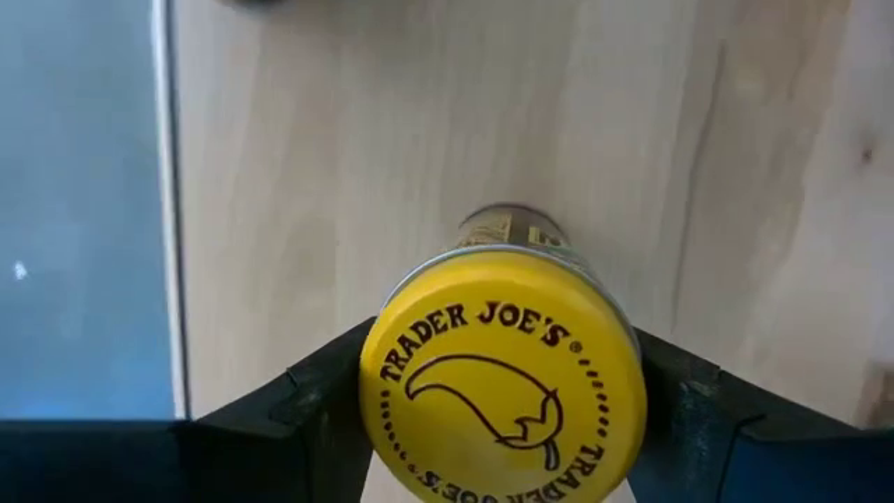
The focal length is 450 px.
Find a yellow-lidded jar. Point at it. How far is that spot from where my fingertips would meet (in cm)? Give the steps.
Where the fingertips would meet: at (492, 334), depth ≈ 11.0 cm
Yellow-lidded jar: at (504, 390), depth ≈ 7.2 cm
Ahead = object depth − fingertip depth = 7.2 − 11.0 = -3.8 cm
Right of the fingertips ≈ -0.1 cm
Down from the fingertips ≈ 0.2 cm
Distance = √(ahead² + right² + down²) = √((-3.8)² + (-0.1)² + 0.2²) = 3.8 cm
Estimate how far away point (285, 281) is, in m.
0.19
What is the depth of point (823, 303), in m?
0.20
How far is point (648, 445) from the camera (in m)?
0.08
